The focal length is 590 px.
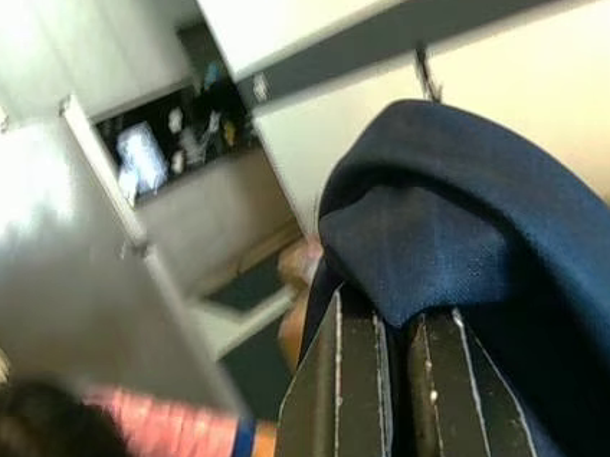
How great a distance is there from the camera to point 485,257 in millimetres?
86

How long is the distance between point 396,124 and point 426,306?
0.041m

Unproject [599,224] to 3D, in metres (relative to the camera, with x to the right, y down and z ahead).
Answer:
(0.046, -0.001, 0.090)

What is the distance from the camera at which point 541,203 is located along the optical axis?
0.288 feet

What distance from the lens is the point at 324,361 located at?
77 millimetres

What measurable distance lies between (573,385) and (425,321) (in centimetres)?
2.8

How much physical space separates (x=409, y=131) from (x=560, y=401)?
0.169ft

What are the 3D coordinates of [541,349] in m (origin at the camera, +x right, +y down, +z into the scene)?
(0.037, 0.019, 0.089)

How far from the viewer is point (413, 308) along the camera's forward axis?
8.2 centimetres

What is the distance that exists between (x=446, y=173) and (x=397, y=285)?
0.85 inches

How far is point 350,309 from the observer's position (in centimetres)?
8.5

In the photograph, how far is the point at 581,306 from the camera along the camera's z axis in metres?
0.081

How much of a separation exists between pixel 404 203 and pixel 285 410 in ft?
0.130

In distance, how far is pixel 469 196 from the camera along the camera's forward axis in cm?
9.0

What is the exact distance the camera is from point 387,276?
8.6 centimetres

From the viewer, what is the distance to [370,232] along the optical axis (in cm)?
9.6

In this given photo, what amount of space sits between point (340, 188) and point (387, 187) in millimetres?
14

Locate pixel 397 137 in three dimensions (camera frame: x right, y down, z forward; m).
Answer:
(0.017, -0.017, 0.105)
